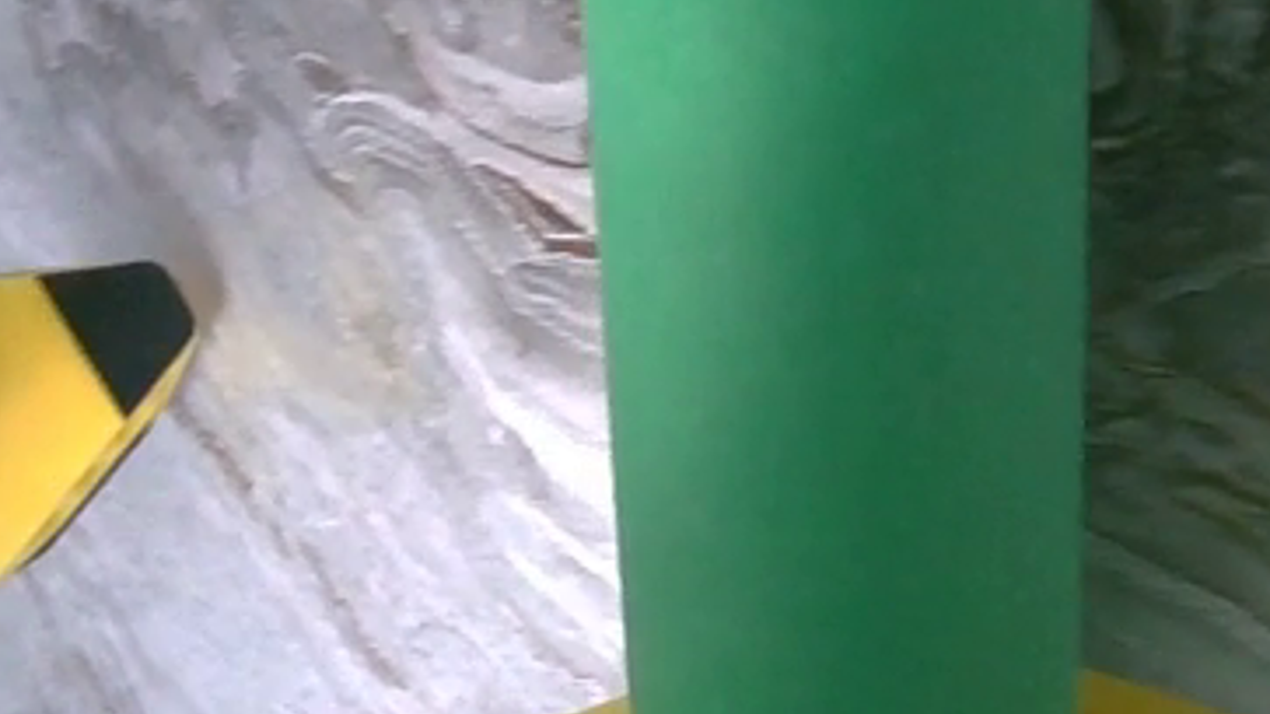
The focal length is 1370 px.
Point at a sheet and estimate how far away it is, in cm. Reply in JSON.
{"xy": [834, 176], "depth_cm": 4.8}
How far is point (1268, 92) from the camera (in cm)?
9.7
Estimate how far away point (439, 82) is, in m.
0.17
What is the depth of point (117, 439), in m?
0.24
